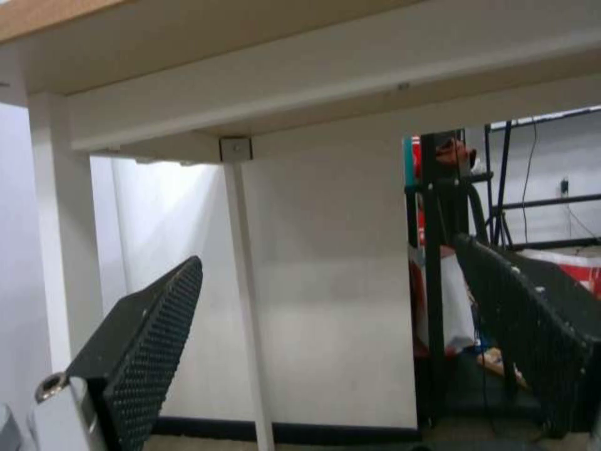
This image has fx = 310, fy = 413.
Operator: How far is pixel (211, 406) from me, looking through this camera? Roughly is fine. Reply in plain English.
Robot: Relative to the camera, pixel (211, 406) sits at a depth of 100 cm.
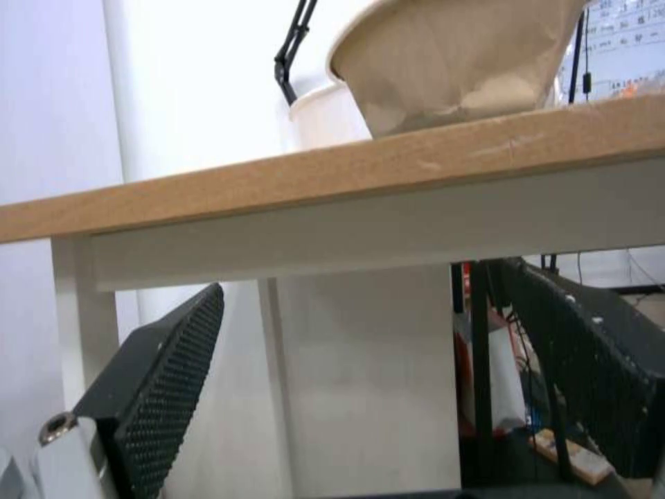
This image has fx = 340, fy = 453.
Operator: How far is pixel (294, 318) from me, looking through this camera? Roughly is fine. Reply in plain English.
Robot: Relative to the camera, pixel (294, 318) sits at a depth of 91 cm.
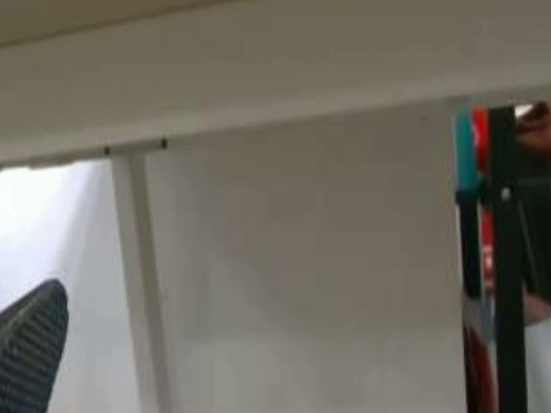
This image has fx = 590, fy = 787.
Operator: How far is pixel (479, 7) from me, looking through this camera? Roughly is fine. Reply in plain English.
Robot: Relative to the camera, pixel (479, 7) sits at a depth of 26 cm.
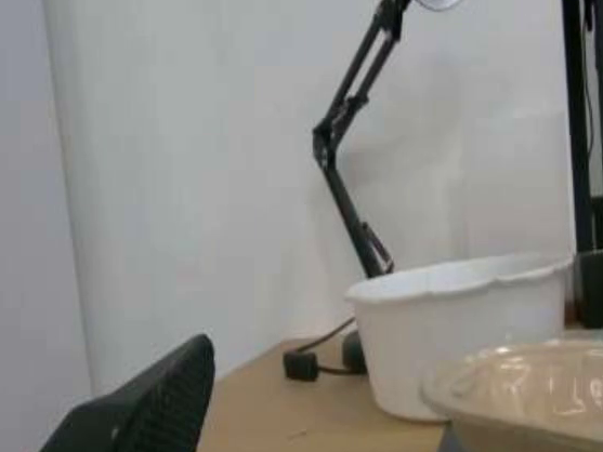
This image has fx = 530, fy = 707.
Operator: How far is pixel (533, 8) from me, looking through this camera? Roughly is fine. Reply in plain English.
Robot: Relative to the camera, pixel (533, 8) sits at a depth of 75 cm.
